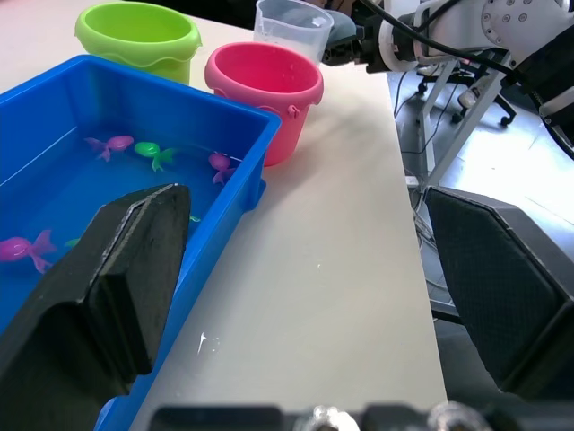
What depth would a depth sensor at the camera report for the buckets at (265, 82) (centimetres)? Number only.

40.8

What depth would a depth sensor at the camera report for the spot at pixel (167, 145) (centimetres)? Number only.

35.8

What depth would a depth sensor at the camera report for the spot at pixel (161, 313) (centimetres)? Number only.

7.6

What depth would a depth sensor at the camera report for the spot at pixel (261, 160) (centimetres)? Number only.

30.3

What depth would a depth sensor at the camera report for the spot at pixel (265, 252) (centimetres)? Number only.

32.1

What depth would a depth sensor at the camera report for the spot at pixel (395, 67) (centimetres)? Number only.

42.6

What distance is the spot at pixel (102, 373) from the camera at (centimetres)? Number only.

6.4

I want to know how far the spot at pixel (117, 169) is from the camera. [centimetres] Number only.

33.5

